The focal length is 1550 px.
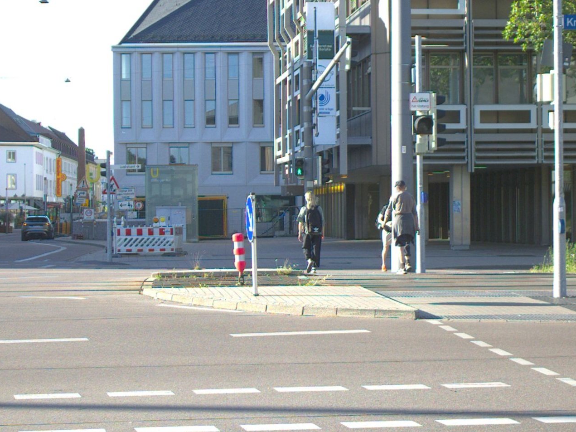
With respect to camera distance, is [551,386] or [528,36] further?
[528,36]

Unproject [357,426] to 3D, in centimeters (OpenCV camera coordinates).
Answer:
(46, 139, 1034)

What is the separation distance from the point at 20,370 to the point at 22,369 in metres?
0.12

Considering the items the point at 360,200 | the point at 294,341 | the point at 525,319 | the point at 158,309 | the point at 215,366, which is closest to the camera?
the point at 215,366

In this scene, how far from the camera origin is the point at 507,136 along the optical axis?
5507cm

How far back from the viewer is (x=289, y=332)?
16.4m

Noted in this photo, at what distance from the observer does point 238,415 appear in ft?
35.2

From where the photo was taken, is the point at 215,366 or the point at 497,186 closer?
the point at 215,366

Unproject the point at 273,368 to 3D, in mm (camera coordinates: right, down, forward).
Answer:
(-125, 1320, 13564)

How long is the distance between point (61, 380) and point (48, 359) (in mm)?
1501

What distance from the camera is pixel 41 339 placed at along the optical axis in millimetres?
15714

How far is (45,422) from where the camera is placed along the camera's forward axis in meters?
10.5

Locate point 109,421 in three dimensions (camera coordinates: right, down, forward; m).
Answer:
(-1.19, 1.37, 10.37)

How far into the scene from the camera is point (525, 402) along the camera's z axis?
1163 centimetres

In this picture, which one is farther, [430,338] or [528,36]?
[528,36]

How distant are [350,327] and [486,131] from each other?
127 feet

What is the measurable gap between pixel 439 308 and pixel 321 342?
12.6 ft

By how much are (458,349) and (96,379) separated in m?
4.03

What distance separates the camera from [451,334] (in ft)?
53.3

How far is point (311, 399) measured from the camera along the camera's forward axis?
11.6 metres

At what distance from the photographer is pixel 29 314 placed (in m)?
18.4

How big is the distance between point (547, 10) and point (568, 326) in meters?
34.2

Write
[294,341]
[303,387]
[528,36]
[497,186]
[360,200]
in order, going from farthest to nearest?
[360,200]
[497,186]
[528,36]
[294,341]
[303,387]
